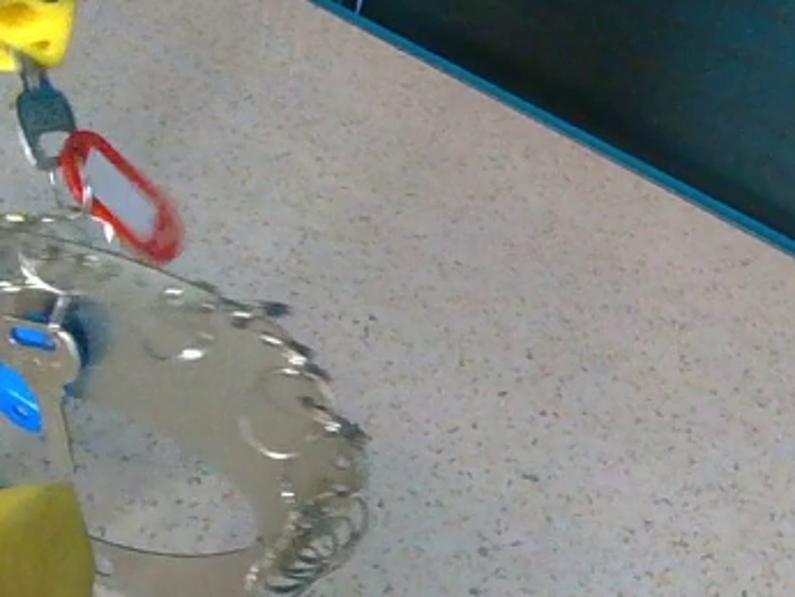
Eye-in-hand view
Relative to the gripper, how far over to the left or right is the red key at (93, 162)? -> left by 11.5 centimeters
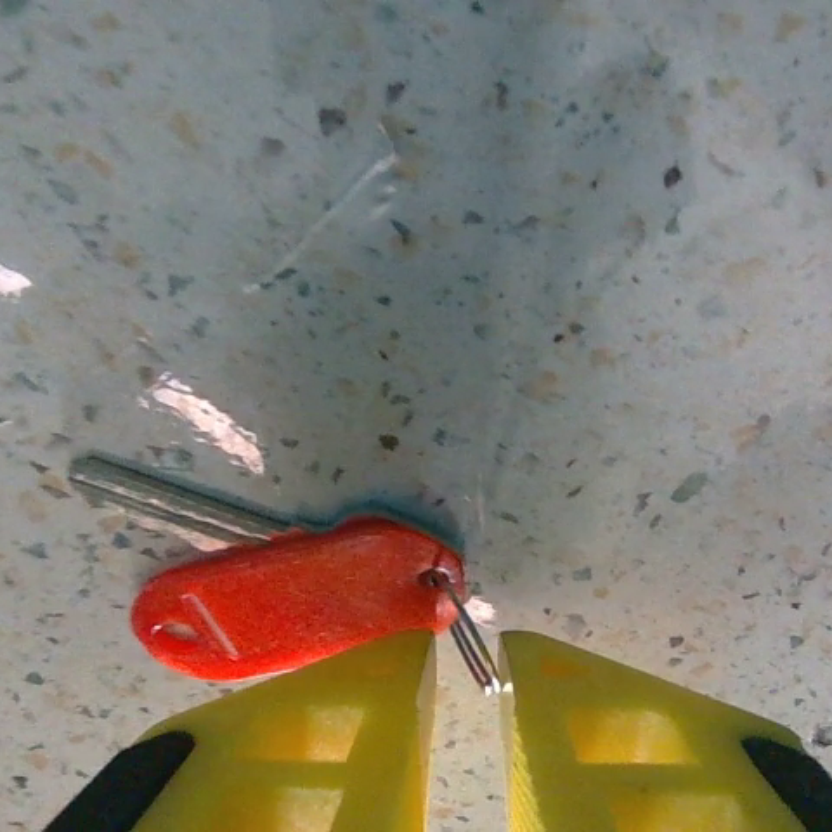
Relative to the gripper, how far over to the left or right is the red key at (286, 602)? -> left by 2.5 centimeters
